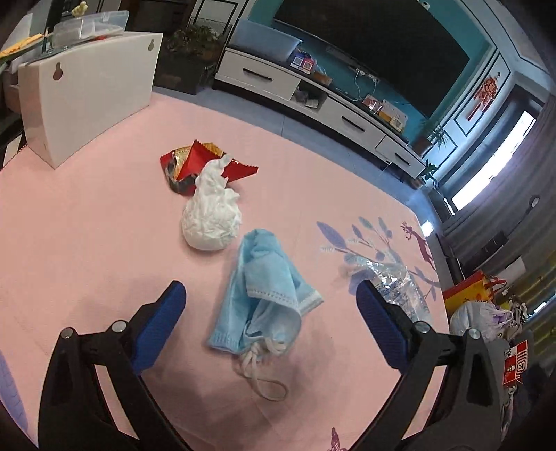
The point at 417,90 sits 130.0 cm from the camera.
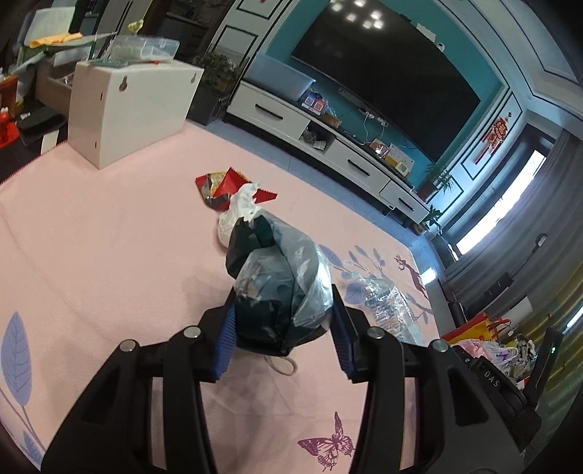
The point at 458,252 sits 218.0 cm from the camera.
